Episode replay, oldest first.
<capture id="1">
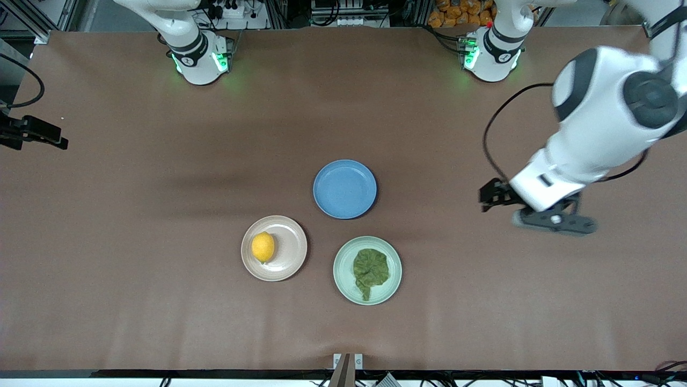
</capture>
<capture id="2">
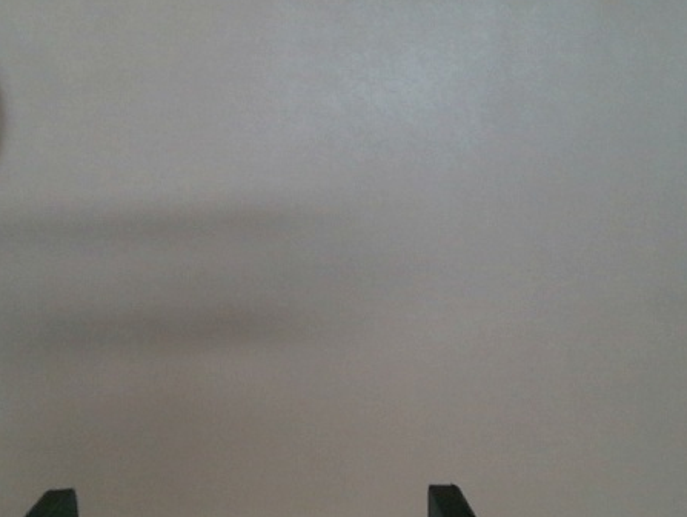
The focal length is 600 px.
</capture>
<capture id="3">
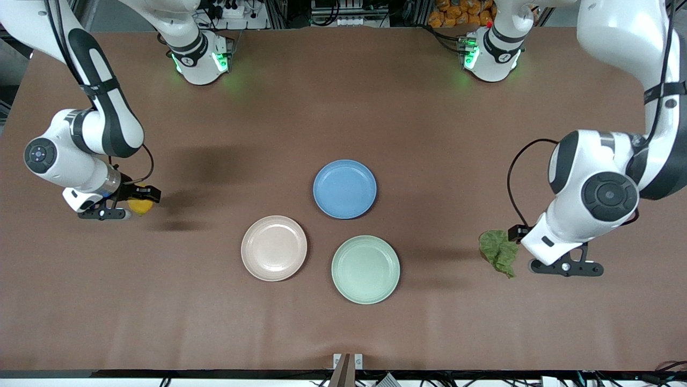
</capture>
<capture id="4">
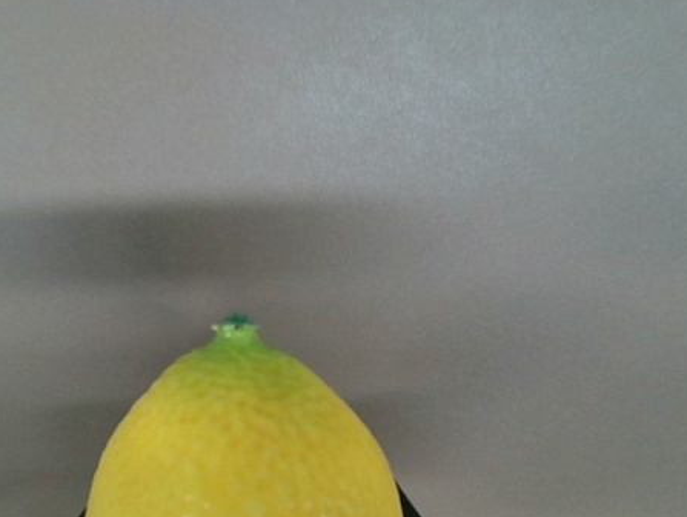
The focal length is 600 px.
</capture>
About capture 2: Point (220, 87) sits 53.4 cm from the camera.
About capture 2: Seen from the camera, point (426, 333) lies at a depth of 58.7 cm.
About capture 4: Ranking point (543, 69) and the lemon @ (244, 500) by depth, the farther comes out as point (543, 69).
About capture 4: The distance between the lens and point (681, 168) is 21.4 cm.
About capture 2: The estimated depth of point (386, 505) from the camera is 61.6 cm.
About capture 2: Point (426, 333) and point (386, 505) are 19.0 cm apart.
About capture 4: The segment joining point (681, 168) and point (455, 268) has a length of 8.4 cm.
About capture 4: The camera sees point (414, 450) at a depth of 22.3 cm.
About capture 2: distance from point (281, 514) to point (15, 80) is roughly 49.9 cm
